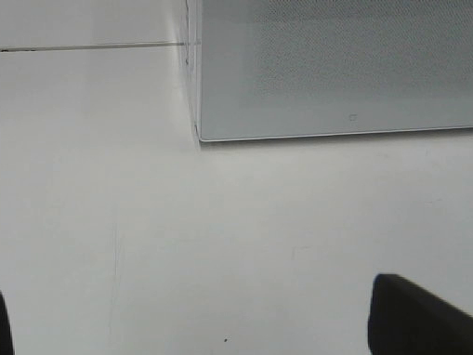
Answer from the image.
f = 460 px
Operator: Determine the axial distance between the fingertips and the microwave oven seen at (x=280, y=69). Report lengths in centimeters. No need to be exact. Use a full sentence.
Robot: Moving straight along its axis, the tool tip reaches the level of the microwave oven seen at (x=280, y=69) after 38 cm.
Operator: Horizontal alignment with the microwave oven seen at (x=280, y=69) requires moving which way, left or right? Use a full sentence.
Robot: In this image, the microwave oven seen at (x=280, y=69) sits on the gripper's right.
